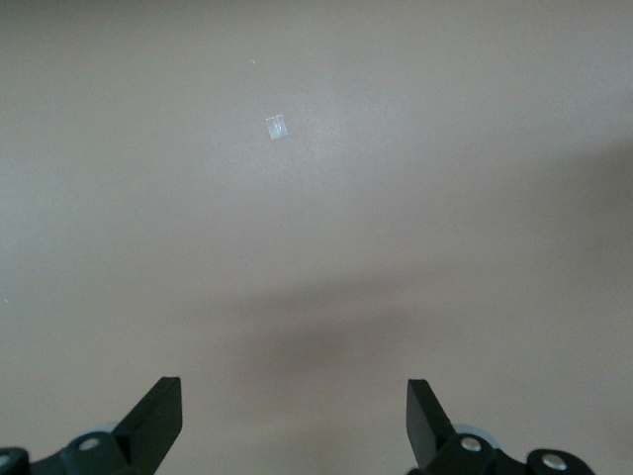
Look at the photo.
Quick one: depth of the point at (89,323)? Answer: 22.4 inches
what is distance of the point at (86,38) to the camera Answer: 20.3 inches
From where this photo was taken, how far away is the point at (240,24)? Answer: 20.1 inches
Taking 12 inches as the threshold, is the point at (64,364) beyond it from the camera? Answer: yes
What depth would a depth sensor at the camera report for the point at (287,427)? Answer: 23.0 inches
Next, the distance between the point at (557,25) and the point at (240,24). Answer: 16.6 inches
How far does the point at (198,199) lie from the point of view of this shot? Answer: 21.4 inches
